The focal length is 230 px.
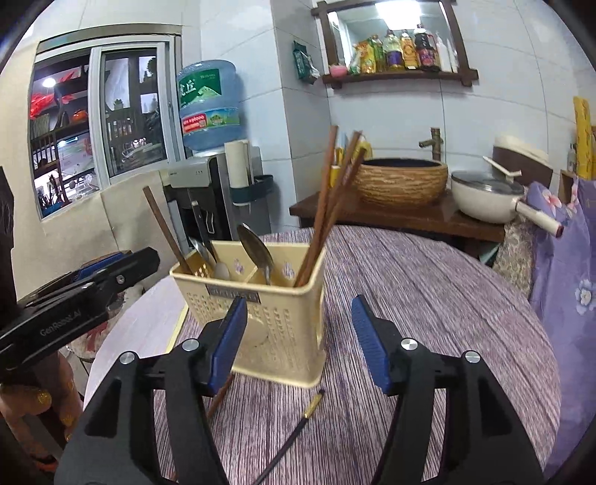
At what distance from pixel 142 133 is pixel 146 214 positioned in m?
0.395

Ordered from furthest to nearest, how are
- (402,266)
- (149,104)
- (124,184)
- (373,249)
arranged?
(149,104), (124,184), (373,249), (402,266)

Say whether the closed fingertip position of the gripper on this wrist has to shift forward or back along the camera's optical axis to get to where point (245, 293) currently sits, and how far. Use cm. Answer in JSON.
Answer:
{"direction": "forward", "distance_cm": 4.2}

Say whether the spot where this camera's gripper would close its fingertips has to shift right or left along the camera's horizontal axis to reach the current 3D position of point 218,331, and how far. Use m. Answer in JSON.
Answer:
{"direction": "left", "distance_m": 0.035}

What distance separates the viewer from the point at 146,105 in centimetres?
77.1

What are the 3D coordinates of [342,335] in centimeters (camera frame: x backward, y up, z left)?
(-29.1, -12.9, -6.0)

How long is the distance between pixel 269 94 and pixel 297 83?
13.7 cm

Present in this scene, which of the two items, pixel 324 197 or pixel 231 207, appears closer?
pixel 324 197

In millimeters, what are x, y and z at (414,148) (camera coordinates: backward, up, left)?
(-913, 434, -541)

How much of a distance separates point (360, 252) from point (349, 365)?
28.7 cm

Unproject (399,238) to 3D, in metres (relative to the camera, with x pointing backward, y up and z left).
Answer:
(-0.524, 0.006, -0.246)

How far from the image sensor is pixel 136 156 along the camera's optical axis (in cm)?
79.4

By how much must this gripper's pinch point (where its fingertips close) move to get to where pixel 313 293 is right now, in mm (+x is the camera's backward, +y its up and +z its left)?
(-36, -1, -9)

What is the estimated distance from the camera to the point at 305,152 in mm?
930

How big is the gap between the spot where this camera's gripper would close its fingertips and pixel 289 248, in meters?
0.098

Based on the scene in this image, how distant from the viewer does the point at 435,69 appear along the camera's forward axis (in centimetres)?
61.2

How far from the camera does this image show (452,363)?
0.066 metres

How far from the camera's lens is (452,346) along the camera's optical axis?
0.756ft

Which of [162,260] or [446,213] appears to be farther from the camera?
[162,260]

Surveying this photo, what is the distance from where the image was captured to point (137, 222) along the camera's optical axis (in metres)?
0.796

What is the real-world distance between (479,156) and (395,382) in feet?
3.689

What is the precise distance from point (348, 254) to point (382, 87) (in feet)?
2.929

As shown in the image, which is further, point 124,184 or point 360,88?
point 360,88

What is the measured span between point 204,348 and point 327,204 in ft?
0.495

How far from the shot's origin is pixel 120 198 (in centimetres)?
71.1

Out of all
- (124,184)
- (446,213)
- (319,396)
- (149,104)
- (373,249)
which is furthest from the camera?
(149,104)

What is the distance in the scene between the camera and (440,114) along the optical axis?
2.532 feet
